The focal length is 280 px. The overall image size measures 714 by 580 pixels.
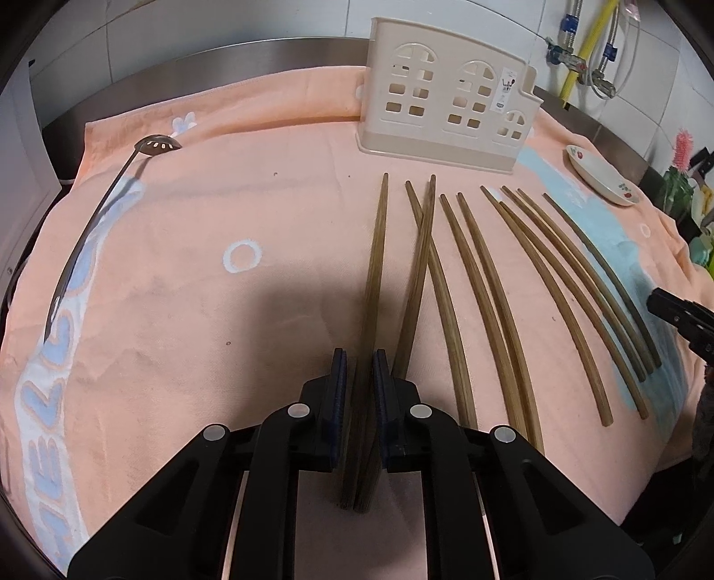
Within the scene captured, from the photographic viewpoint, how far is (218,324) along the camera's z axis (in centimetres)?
12.8

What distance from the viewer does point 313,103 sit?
27.1cm

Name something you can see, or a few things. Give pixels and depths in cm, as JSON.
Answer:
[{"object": "cream utensil holder", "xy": [446, 103], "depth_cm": 20.6}, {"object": "slotted metal spoon", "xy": [159, 145], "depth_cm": 20.1}, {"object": "orange towel", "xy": [201, 312], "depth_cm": 13.1}]

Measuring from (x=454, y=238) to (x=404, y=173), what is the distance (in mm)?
87

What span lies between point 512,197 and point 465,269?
136 millimetres

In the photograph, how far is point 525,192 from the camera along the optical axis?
257mm

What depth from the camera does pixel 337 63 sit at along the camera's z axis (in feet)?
0.84

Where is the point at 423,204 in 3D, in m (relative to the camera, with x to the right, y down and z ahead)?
(0.051, -0.067, 0.208)

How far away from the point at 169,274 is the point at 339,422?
0.14m

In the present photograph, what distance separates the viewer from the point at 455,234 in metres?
0.19

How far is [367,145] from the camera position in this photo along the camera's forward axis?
0.25 metres

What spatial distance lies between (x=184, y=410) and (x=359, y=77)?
0.37m

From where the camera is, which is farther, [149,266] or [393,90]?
[393,90]

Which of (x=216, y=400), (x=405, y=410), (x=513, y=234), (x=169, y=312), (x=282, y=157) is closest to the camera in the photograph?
(x=405, y=410)

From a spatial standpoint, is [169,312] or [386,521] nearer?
[386,521]

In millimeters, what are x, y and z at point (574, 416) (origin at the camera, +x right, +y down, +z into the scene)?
(129, 77, 114)

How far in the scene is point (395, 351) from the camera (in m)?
0.13

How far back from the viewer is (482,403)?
0.12 metres
